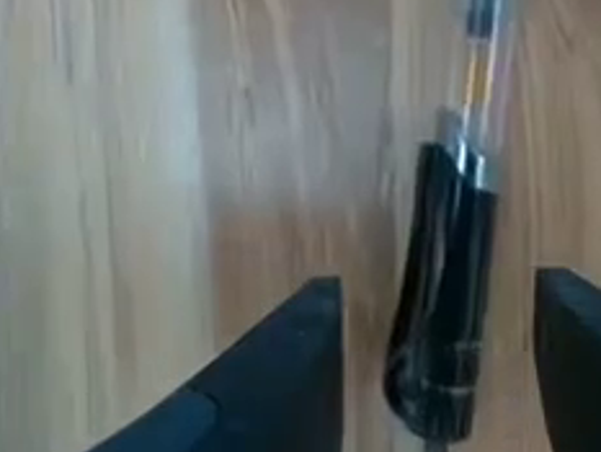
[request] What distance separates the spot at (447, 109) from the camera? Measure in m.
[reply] roughly 0.145 metres
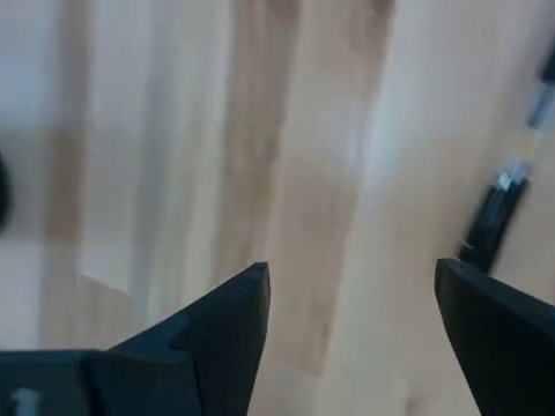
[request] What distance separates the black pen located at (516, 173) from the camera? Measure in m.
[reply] roughly 0.147 metres
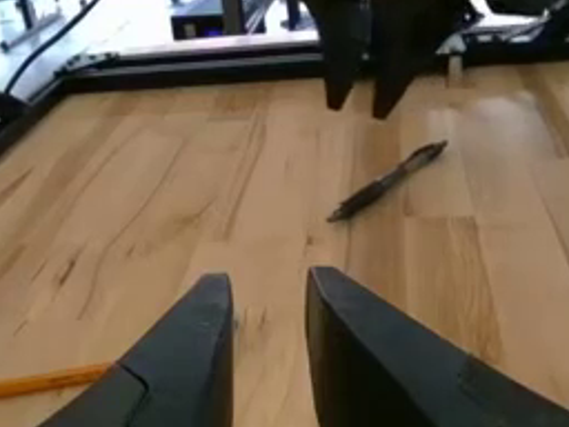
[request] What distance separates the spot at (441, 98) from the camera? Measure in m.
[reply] roughly 0.654 metres
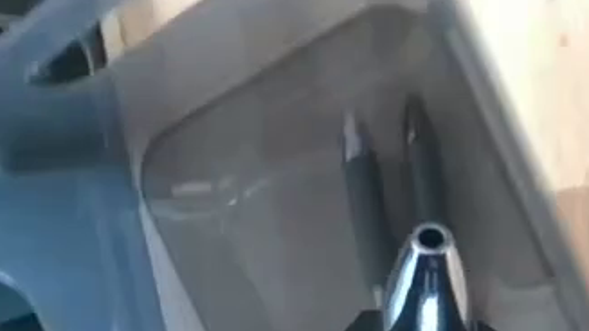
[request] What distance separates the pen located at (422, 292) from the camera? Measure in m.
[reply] roughly 0.068 metres
